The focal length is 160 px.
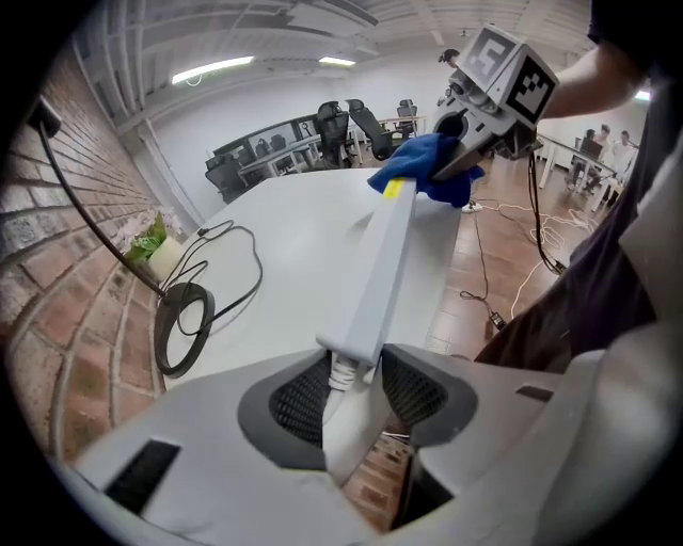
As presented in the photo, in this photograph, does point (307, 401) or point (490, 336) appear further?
point (490, 336)

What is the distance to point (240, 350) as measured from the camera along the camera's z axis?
13.4 centimetres

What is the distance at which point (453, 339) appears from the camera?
717mm

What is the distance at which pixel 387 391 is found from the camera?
0.094 m

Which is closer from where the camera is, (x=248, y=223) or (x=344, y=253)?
(x=344, y=253)

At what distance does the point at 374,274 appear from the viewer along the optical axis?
0.362 feet

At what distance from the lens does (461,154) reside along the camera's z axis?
5.39 inches

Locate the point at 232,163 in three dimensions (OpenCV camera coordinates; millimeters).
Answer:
(-2060, -1732, 2028)

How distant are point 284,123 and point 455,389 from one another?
4.926 meters

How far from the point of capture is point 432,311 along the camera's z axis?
12.3 cm

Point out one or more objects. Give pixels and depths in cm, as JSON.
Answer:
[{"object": "strip", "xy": [385, 251], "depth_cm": 11.9}, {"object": "blue cloth", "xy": [422, 172], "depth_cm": 16.5}]

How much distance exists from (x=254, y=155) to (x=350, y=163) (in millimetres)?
2746

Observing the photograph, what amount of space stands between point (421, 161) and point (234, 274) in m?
0.302

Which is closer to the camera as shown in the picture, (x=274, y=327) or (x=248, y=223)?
(x=274, y=327)

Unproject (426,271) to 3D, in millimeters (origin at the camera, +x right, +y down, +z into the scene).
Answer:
(69, 4, 150)

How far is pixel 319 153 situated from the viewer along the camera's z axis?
3.097 m

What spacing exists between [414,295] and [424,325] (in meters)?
0.028

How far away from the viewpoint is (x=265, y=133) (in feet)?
9.191
